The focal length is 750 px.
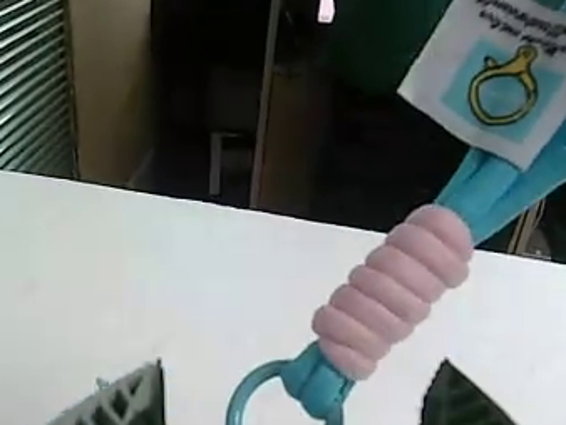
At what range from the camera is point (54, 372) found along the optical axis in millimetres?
459

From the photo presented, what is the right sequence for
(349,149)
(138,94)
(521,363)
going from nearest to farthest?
1. (521,363)
2. (349,149)
3. (138,94)

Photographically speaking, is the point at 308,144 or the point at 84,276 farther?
the point at 308,144

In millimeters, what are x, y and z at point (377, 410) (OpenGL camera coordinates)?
(56, -119, -459)

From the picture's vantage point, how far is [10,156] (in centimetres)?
110.1

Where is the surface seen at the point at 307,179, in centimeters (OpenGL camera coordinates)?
(4.5, 6.1, -142.8)

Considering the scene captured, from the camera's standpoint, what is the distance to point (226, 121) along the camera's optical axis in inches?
81.60

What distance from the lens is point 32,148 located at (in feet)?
3.813

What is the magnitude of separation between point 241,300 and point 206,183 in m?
1.603

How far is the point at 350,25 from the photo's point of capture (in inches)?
45.12

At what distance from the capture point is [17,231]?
60.3 cm

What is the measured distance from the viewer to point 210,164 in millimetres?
2111

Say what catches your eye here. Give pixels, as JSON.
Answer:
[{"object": "blue zip ring", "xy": [282, 422]}]

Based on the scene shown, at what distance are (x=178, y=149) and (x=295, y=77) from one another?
746 millimetres

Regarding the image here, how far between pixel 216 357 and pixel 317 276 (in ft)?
0.428

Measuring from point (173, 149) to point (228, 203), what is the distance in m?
0.225

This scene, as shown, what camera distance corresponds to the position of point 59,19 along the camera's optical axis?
1159 mm
